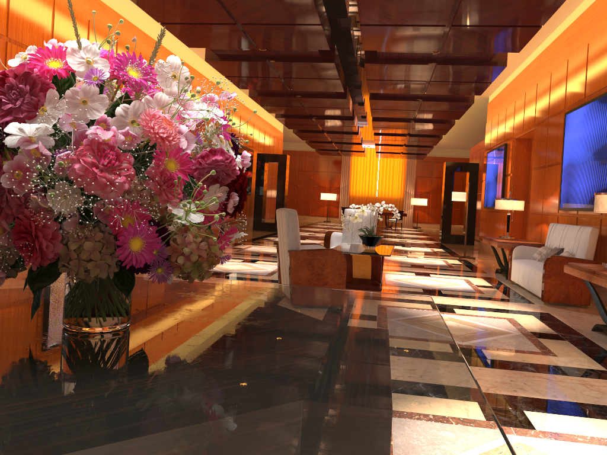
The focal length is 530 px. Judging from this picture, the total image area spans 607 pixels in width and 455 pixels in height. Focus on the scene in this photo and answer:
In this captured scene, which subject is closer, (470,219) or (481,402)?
(481,402)

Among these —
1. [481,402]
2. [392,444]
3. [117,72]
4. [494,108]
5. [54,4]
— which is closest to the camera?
[392,444]

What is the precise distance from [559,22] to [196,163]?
30.0ft

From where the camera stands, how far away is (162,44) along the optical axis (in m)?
9.97

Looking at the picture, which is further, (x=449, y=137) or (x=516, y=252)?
(x=449, y=137)

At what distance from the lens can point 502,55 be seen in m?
8.03

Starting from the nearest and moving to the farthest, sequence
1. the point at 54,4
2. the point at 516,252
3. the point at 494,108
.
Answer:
the point at 54,4
the point at 516,252
the point at 494,108

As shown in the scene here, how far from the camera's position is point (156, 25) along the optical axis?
9.65 m

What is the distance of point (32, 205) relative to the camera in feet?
3.13

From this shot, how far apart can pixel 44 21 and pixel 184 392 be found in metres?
6.91

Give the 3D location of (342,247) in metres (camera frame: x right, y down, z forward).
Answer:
(0.49, 0.52, 6.57)

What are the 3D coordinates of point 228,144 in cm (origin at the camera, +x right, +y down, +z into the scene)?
(-17, -14, 119)

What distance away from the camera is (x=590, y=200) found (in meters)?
6.66

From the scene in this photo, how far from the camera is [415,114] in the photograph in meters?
12.8

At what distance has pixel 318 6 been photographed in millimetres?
6227

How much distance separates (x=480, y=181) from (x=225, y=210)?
1830 cm

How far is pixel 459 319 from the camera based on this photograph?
503 cm

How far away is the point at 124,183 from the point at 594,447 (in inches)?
98.3

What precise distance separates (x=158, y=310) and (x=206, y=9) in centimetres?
566

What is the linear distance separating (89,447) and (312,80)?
31.1 ft

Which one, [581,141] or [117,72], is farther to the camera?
[581,141]

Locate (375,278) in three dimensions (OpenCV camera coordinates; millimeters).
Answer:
(897, 900, 6542)

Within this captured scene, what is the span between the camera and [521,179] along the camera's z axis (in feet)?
36.4
